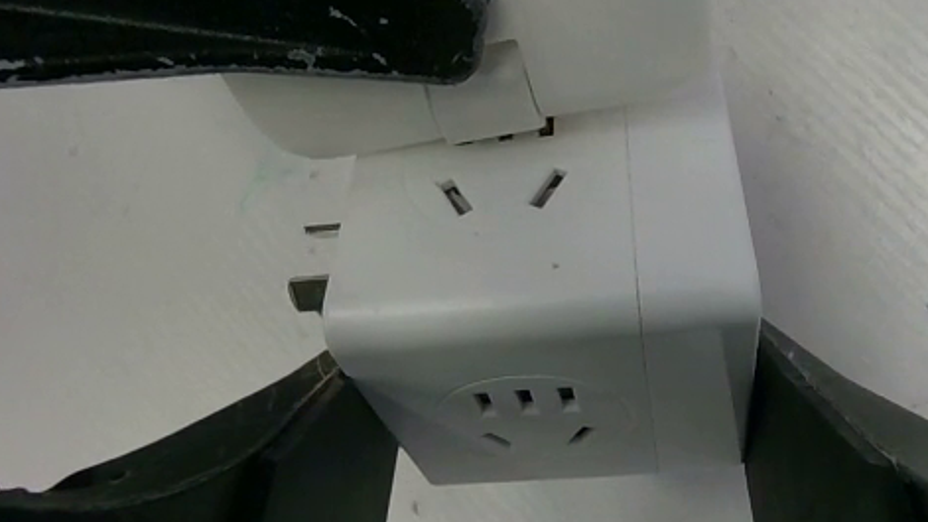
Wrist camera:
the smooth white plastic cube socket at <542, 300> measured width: 0.06 metres
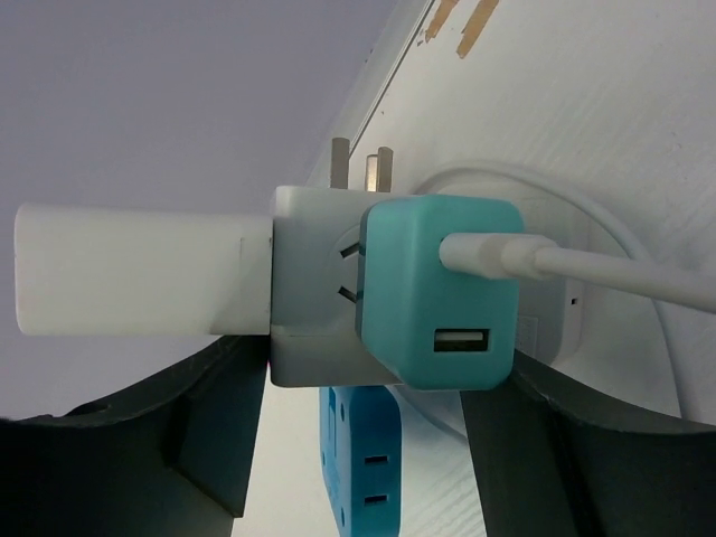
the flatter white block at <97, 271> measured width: 0.03 metres
